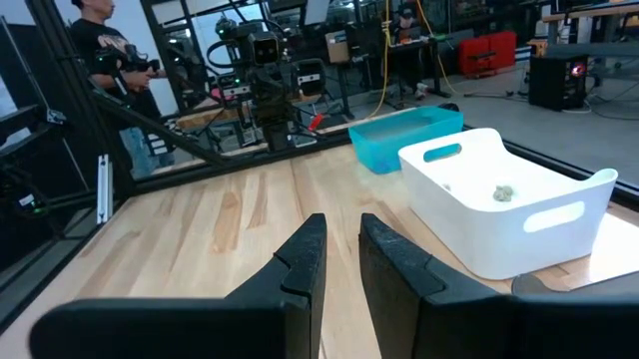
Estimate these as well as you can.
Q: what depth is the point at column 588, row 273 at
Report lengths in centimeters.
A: About 27.4 centimeters.
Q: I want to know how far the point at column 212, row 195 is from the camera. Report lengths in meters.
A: Close to 0.595 meters.
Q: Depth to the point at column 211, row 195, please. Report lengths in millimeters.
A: 595 millimeters or so.
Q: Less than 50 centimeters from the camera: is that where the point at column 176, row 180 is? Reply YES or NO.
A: NO
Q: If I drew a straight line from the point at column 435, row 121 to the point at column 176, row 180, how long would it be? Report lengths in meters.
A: My estimate is 0.564 meters.
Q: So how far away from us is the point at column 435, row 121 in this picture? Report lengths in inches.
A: Estimated at 26.0 inches.
